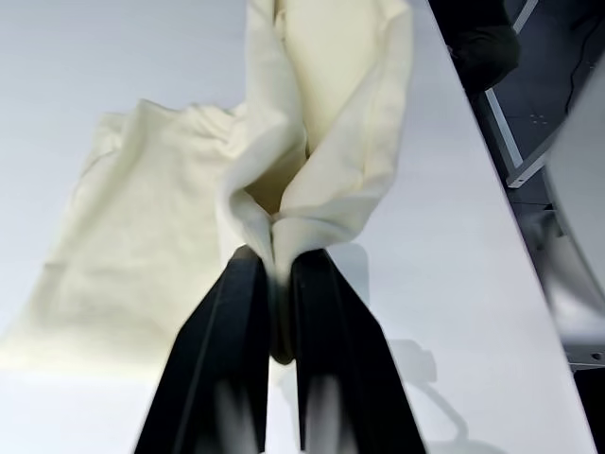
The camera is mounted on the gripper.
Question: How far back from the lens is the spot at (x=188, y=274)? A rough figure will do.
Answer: 9 inches.

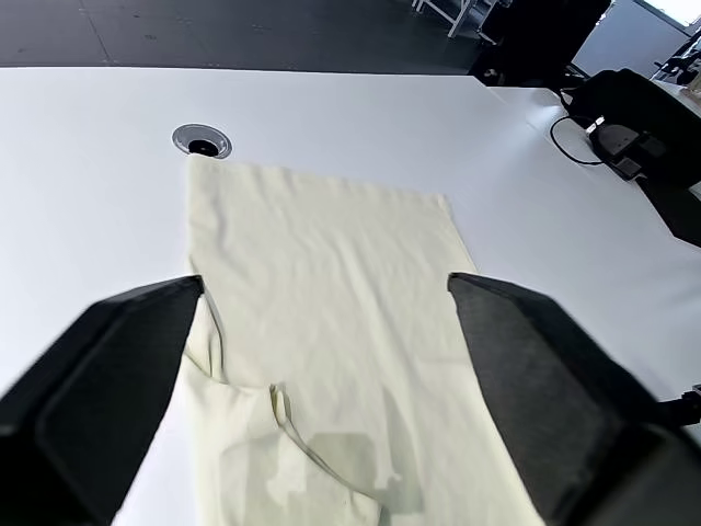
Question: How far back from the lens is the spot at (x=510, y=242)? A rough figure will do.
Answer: 19 inches.

